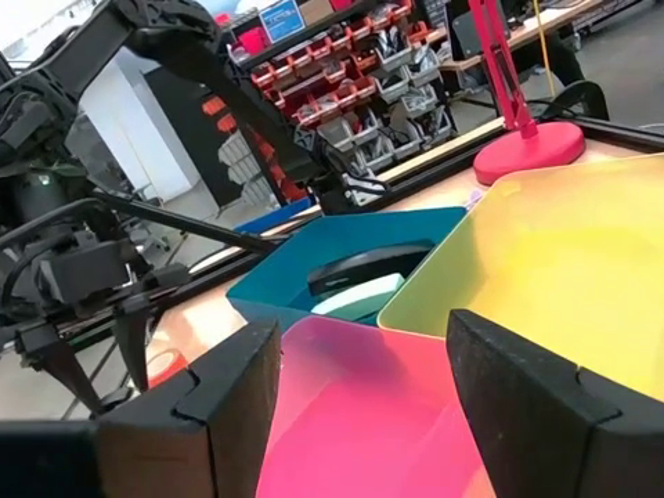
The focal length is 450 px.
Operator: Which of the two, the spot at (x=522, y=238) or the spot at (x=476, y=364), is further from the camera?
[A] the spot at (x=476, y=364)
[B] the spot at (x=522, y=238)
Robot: [B] the spot at (x=522, y=238)
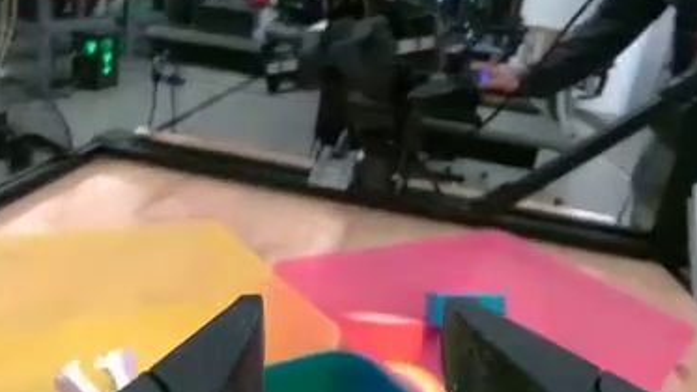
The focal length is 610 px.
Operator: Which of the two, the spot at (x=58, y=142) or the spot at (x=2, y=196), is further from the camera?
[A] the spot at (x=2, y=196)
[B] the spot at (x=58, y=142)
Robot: [B] the spot at (x=58, y=142)
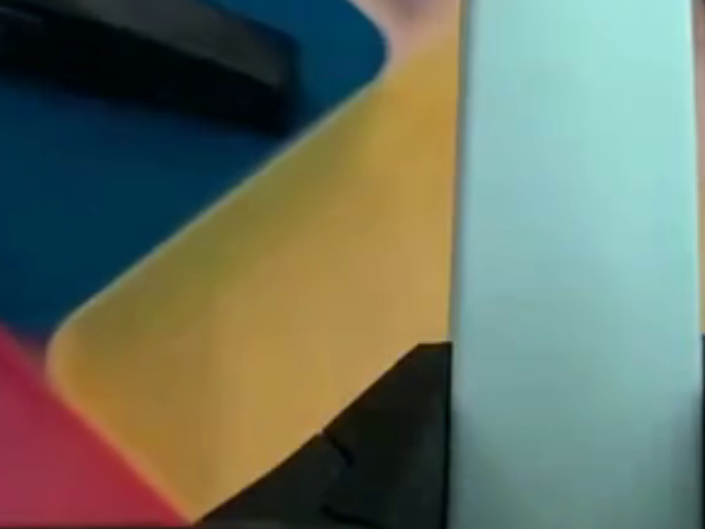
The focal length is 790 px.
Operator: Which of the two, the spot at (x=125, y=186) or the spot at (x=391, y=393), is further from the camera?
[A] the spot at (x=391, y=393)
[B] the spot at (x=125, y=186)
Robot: [B] the spot at (x=125, y=186)
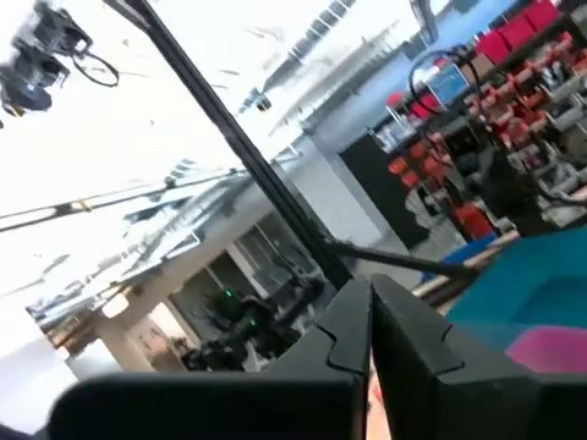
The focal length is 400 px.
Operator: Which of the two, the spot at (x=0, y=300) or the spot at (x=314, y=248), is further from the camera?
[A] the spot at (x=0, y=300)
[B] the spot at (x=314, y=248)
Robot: [A] the spot at (x=0, y=300)
